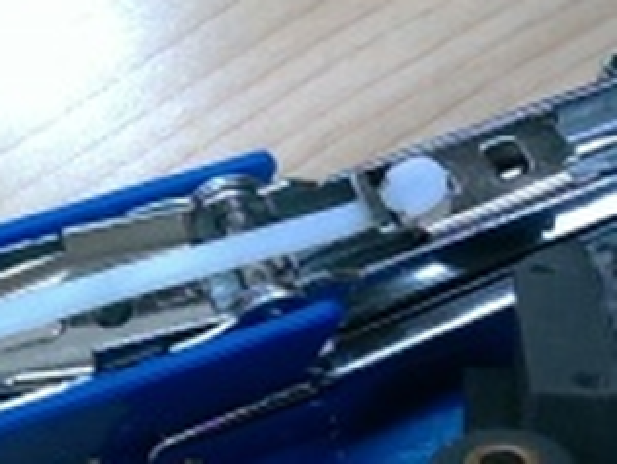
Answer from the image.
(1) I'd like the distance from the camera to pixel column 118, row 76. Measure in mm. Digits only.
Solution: 168
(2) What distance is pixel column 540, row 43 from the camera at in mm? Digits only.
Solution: 161
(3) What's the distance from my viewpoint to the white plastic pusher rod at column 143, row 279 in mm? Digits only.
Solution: 99
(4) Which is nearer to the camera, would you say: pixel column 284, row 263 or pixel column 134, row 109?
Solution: pixel column 284, row 263
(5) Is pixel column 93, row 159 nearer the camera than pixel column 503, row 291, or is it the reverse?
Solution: pixel column 503, row 291
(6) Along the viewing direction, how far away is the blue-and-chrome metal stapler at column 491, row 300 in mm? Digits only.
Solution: 103
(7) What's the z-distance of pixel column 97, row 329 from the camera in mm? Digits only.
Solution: 96
